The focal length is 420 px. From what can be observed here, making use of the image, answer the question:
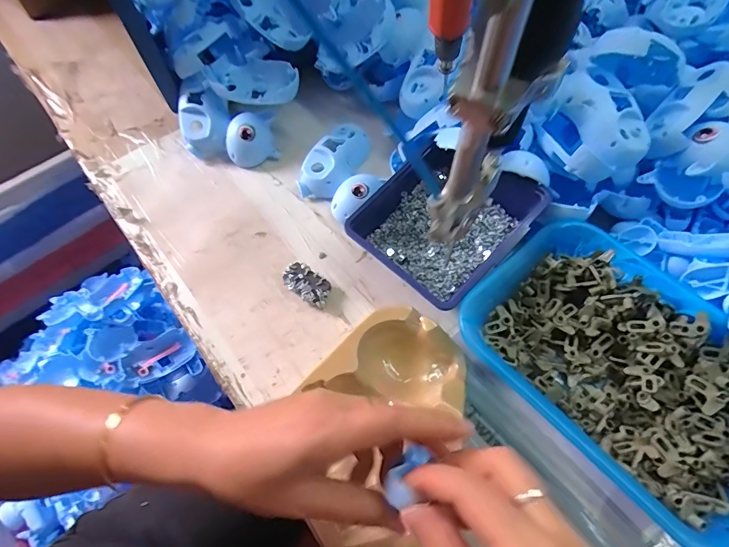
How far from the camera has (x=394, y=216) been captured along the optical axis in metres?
0.462

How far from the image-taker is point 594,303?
1.260ft

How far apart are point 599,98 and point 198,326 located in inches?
18.37

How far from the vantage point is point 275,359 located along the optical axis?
417mm

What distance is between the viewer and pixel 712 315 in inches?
14.20

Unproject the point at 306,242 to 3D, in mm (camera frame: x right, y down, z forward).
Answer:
(-68, -35, 483)

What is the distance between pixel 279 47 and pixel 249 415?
0.491 metres

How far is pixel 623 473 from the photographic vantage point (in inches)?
12.66

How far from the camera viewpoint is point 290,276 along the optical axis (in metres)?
0.447

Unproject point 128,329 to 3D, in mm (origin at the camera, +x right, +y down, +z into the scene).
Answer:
(-393, 93, 692)

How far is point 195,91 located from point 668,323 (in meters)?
0.591

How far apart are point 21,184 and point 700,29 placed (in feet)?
4.216

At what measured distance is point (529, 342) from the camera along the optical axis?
39.6cm

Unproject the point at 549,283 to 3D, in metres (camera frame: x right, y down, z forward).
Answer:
(0.179, 0.010, 0.403)

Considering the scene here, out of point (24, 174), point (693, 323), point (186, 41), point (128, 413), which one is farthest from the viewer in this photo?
point (24, 174)

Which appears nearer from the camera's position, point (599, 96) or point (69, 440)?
point (69, 440)

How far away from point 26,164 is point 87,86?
0.458 meters

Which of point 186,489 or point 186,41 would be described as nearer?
point 186,489

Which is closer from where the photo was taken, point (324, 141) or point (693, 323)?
point (693, 323)

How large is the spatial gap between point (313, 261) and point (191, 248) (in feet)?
0.491

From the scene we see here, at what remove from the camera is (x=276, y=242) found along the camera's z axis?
0.489 meters

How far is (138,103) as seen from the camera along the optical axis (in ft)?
2.139

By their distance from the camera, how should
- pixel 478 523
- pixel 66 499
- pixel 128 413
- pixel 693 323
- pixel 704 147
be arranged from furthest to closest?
pixel 66 499 → pixel 704 147 → pixel 693 323 → pixel 128 413 → pixel 478 523
